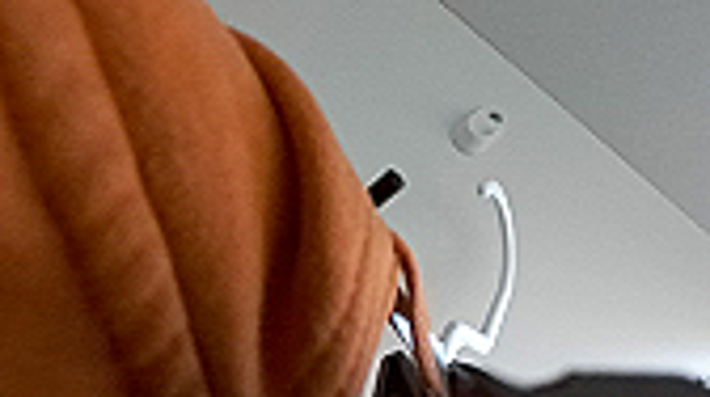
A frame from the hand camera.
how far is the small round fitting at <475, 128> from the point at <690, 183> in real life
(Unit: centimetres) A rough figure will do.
Approximately 15 cm.

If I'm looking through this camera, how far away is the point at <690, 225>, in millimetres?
Roughly 261 mm from the viewpoint.

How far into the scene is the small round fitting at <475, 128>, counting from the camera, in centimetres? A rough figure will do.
It's 24 cm away.

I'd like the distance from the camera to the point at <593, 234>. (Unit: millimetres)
The camera is 240 mm from the point at <593, 234>.

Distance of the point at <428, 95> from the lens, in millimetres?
Roughly 261 mm.

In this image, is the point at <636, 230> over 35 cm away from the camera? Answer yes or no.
No

